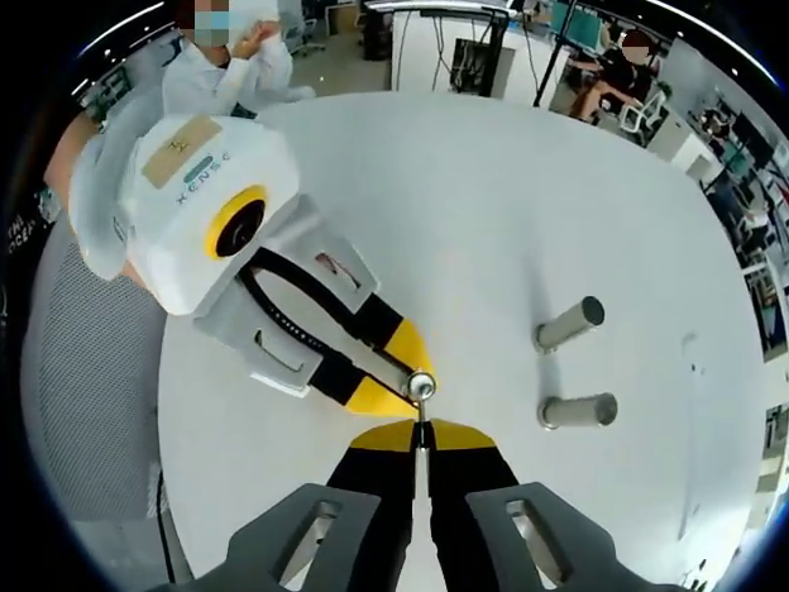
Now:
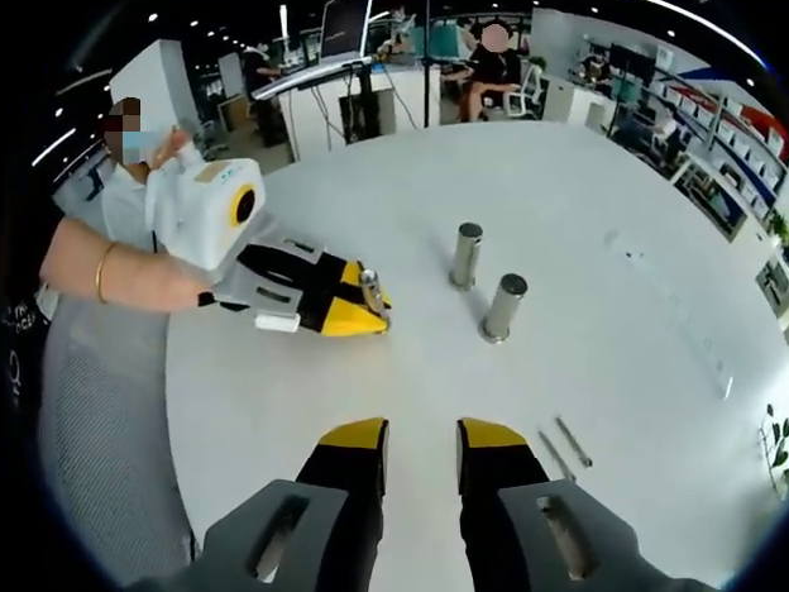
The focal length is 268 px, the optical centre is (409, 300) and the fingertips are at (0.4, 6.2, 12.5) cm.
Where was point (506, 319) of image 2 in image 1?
[575, 421]
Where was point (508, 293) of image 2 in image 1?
[597, 419]
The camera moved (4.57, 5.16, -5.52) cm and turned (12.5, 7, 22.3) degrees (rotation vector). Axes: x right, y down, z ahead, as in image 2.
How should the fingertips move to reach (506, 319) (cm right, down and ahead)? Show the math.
In image 1: (575, 421)
Lens distortion: too large to triangulate
Depth ≈ 18.8 cm
Right of the camera ≈ 7.2 cm
Down from the camera ≈ 1.4 cm
Offset = (right, down, depth) − fingertips = (7.2, 1.4, 18.8) − (0.4, 6.2, 12.5) = (6.8, -4.8, 6.3) cm
Between the fingers? no
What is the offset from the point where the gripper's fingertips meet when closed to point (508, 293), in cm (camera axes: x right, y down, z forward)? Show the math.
In image 1: (597, 419)
Lens distortion: too large to triangulate
Depth ≈ 16.6 cm
Right of the camera ≈ 6.5 cm
Down from the camera ≈ -0.5 cm
Offset = (right, down, depth) − fingertips = (6.5, -0.5, 16.6) − (0.4, 6.2, 12.5) = (6.1, -6.7, 4.1) cm
Between the fingers? no
